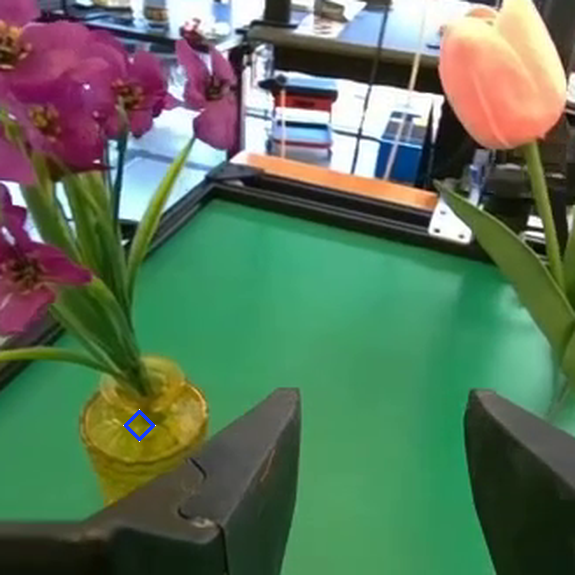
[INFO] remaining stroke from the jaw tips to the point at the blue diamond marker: 18 cm.
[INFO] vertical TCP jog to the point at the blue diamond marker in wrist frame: 11 cm down.
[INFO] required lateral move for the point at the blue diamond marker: Left.
